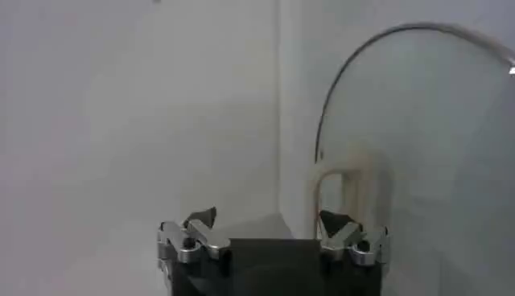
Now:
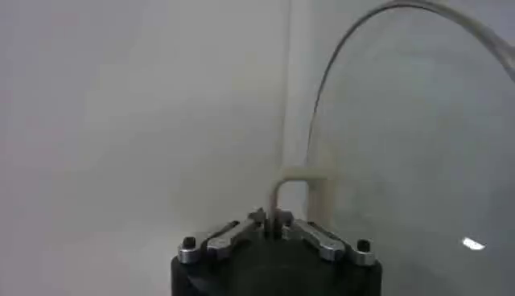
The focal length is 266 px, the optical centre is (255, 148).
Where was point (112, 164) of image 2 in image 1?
[112, 174]
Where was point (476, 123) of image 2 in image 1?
[442, 106]
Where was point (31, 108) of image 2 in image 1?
[30, 125]
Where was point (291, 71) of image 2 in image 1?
[280, 73]
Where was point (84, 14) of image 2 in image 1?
[77, 31]
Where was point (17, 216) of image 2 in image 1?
[20, 233]
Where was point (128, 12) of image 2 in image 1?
[120, 27]
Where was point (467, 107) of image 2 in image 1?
[433, 93]
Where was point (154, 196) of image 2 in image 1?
[156, 203]
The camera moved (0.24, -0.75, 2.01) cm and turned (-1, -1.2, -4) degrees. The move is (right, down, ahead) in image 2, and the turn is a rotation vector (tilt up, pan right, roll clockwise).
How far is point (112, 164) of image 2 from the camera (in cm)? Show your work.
Same point in image 1: (112, 174)
Lens distortion: small
With the camera's turn undone = (112, 174) rotated by (1, 1.2, 4) degrees = (118, 159)
Shift in x = 118 - 112 = 6 px, too small to triangulate
Estimated depth ~ 53.9 cm
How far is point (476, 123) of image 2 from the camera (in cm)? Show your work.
Same point in image 1: (442, 106)
Lens distortion: small
With the camera's turn undone = (442, 106) rotated by (1, 1.2, 4) degrees = (454, 114)
Shift in x = 454 - 476 = -22 px
Pixels from centre = 454 - 255 = 199 px
Depth = (focal length * move right - pixels from centre * move ahead) / shift = (266 * 0.24 - 199 * 2.01) / (-22) = (63.84 - 399.99) / (-22) = -336.15 / (-22) = 15.3 cm
